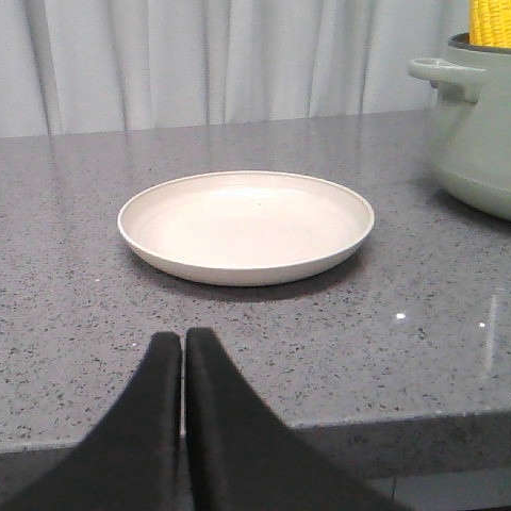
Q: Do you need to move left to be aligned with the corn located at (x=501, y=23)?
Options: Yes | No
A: No
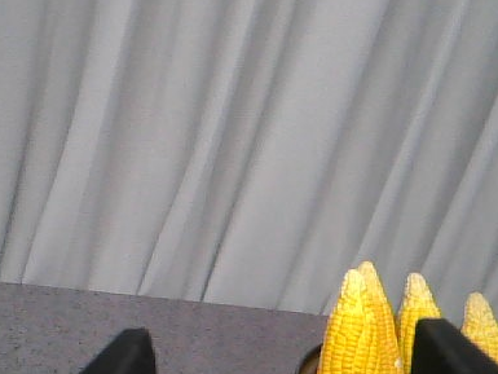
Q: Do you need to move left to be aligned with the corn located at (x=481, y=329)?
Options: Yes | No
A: No
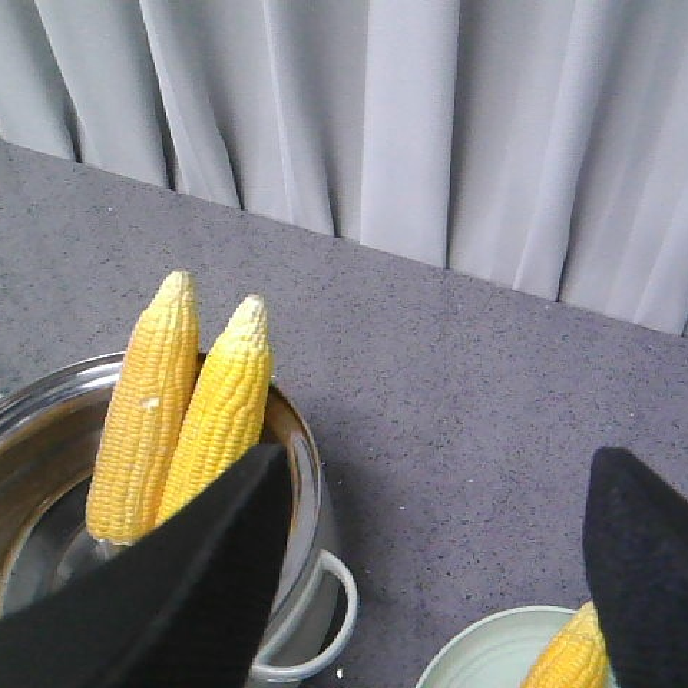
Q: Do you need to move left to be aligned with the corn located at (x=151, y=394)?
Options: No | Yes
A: Yes
